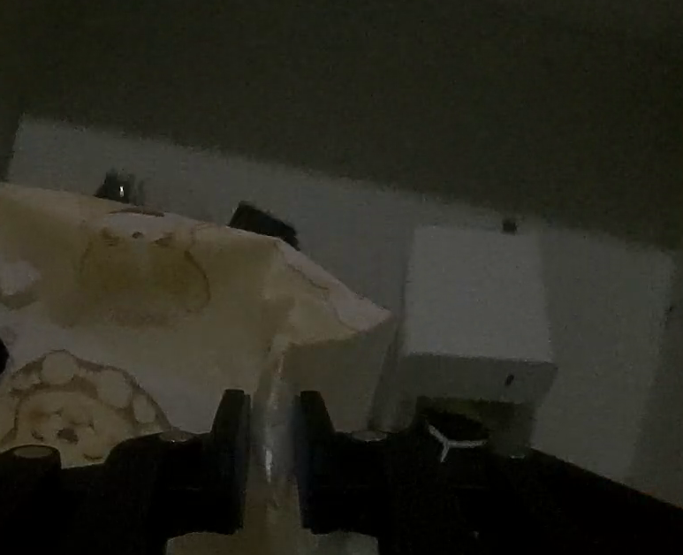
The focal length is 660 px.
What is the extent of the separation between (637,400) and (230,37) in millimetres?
212

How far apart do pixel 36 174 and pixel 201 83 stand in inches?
3.21

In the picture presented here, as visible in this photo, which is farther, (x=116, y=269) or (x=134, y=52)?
(x=134, y=52)

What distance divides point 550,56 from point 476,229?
0.076 meters

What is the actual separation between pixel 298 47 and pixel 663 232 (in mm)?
158

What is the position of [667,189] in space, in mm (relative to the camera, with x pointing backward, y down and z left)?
(-227, -33, -125)

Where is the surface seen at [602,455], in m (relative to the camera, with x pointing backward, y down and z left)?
(-0.223, 0.065, -0.097)

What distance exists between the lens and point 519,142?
0.774 ft

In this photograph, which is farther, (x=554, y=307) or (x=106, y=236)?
(x=554, y=307)

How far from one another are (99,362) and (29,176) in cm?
16.2

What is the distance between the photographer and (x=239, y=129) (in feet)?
0.817

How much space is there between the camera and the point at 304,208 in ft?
0.799

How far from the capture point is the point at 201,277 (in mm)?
132

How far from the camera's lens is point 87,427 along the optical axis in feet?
0.420

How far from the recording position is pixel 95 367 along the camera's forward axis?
13.3cm

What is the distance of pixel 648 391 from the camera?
0.222m

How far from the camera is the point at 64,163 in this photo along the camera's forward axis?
0.256m

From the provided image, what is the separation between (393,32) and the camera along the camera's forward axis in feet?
0.803

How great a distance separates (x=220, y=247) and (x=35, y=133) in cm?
17.8

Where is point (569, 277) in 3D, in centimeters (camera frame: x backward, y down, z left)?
(-23.0, 0.0, -8.3)
